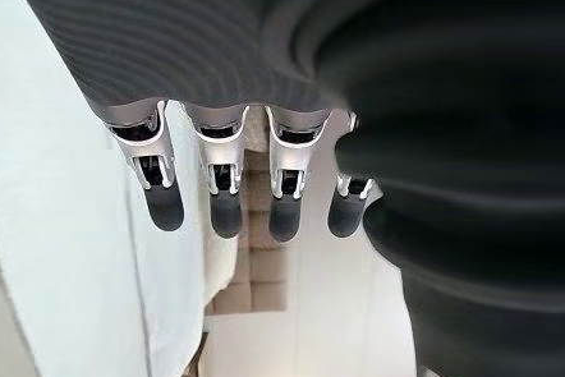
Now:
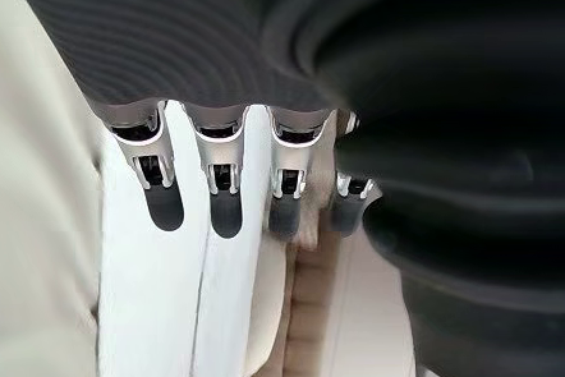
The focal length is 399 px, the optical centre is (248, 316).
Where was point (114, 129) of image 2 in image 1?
on the gripper
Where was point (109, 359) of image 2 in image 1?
[21, 287]
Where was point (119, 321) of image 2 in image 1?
[23, 246]
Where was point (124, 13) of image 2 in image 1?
on the gripper
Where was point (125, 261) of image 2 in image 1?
[12, 180]
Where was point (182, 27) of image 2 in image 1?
on the gripper
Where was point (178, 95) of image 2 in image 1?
on the gripper
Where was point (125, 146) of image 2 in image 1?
on the gripper
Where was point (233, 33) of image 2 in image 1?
on the gripper
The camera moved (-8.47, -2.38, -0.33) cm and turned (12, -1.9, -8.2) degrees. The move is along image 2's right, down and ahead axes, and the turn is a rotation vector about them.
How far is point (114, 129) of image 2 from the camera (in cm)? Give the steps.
In image 1: it moves with the camera, so can't triangulate
Depth by eye ≈ 11.7 cm
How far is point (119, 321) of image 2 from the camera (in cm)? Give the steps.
In image 1: (23, 246)
Lens distortion: small
With the camera's turn undone = (23, 246) rotated by (-12, 1.9, 8.2) degrees = (51, 301)
Parallax in x = 51 - 119 = -68 px
Pixels from centre = 51 - 248 = -197 px
Depth = (focal length · move right - pixels from centre · move ahead) / parallax = (399 · (-8.47) - (-197) · (-0.33)) / (-68) = (-3379.53 - 65.01) / (-68) = -3444.54 / (-68) = 50.7 cm
